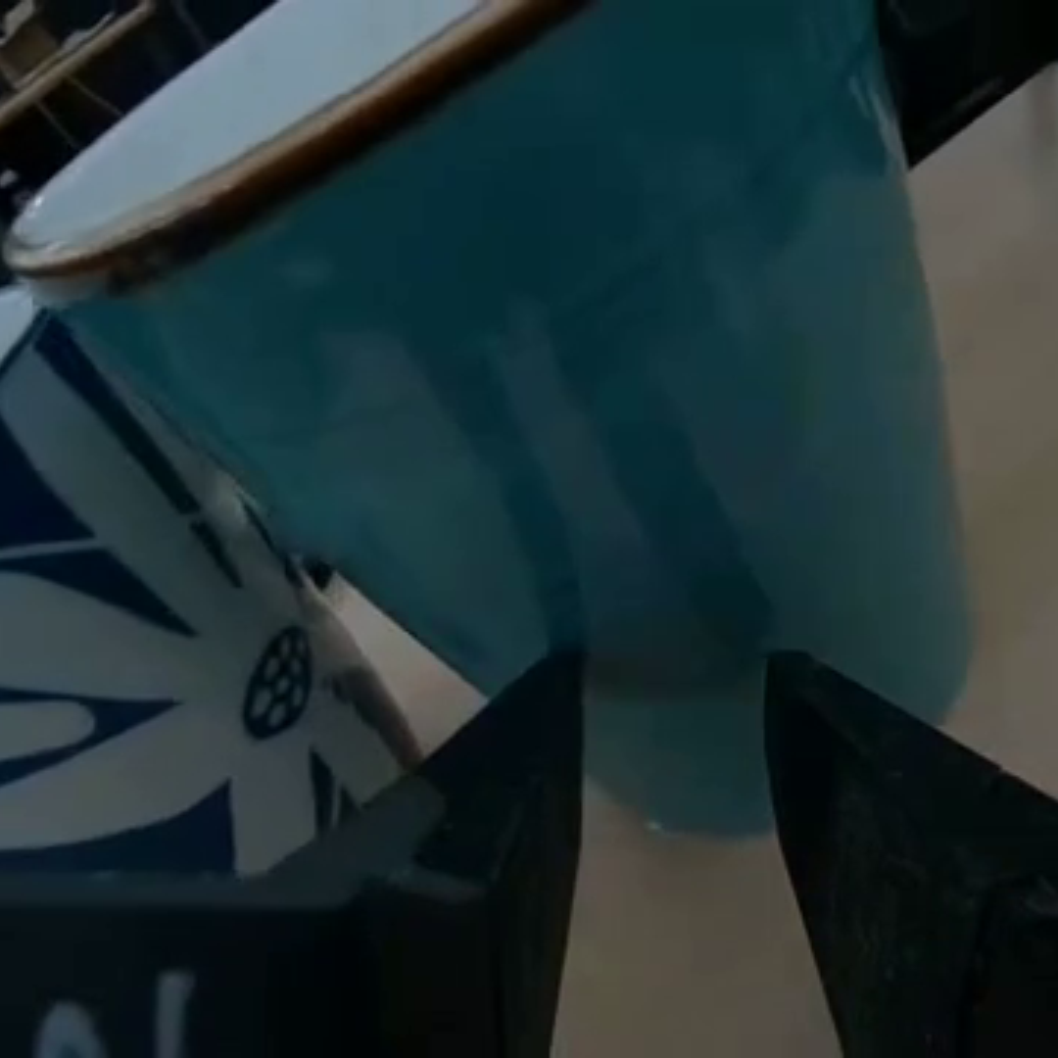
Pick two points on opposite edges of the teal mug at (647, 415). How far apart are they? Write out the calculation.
Real size ≈ 8.5 cm
Opposite edges: (168, 415), (941, 415)
Size in the image = 941 - 168 = 773 px
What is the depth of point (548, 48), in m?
0.067
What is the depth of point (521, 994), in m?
0.068
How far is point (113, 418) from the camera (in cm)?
12.2
